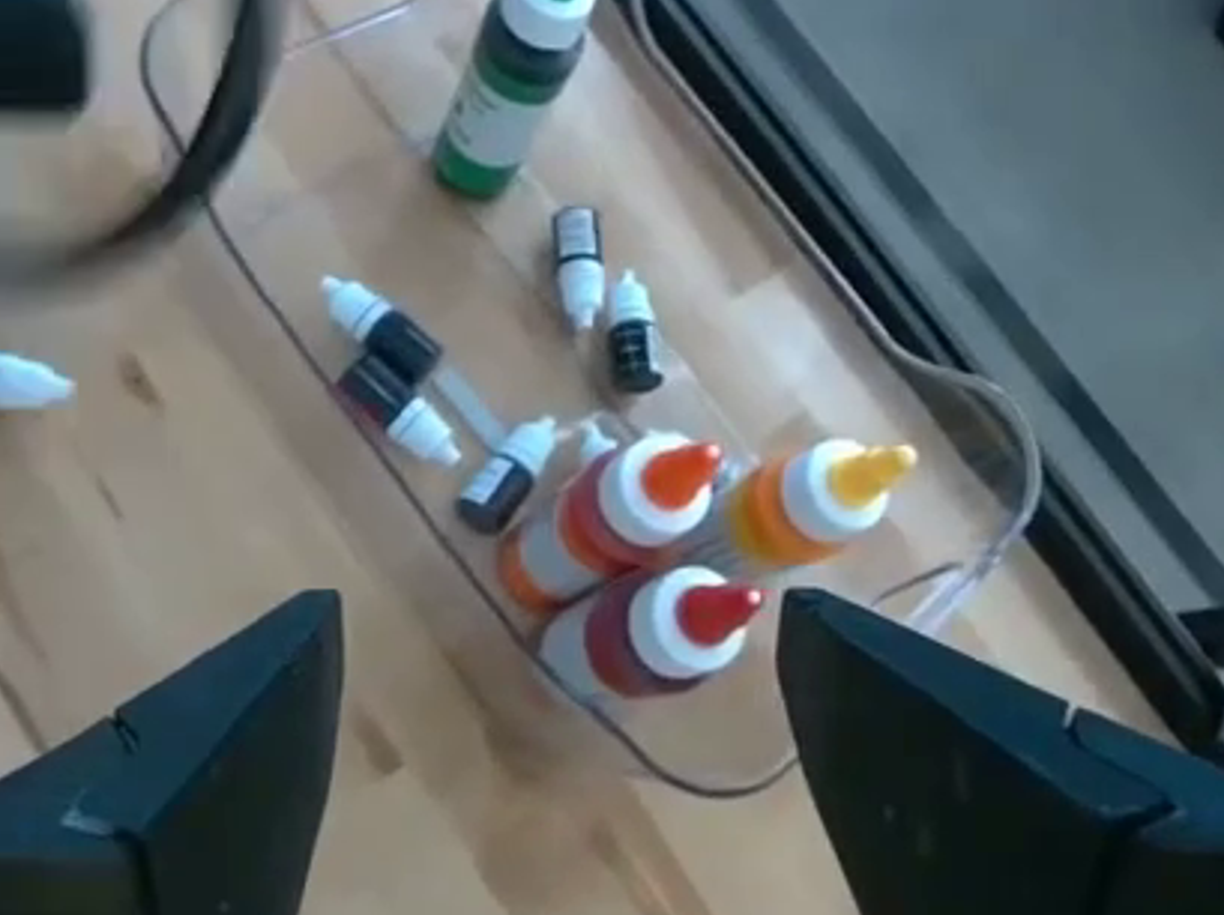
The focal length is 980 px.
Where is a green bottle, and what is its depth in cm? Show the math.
Position in the image: (510, 79)
Endpoints: (474, 44), (565, 89)
Size in pixels = √((565 − 474)² + (89 − 44)²) = 102 px
True size ≈ 3.5 cm
Distance from the camera = focal length × true size / size in pixels = 980 × 3.5 / 102 = 33.6 cm
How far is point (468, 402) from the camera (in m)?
0.36
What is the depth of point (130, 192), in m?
0.35
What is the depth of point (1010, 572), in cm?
41.4
